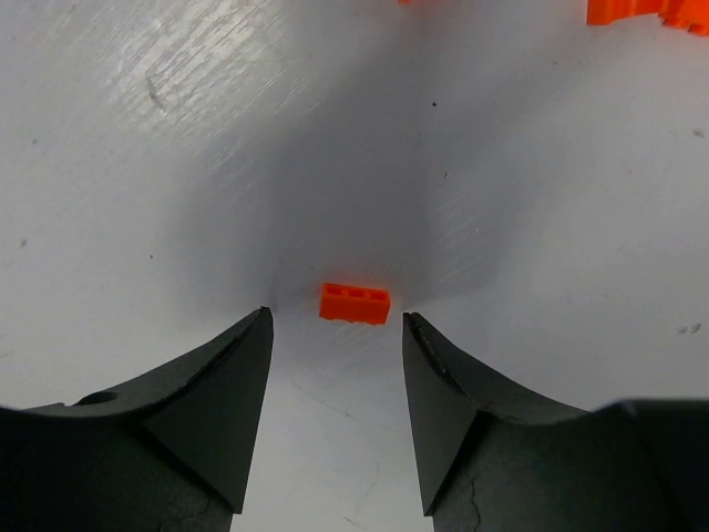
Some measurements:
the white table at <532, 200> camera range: 5.6 inches
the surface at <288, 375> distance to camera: 6.8 inches
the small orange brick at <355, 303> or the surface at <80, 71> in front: the surface at <80, 71>
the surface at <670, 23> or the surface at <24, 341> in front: the surface at <670, 23>
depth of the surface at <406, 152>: 5.2 inches
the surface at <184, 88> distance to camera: 4.7 inches
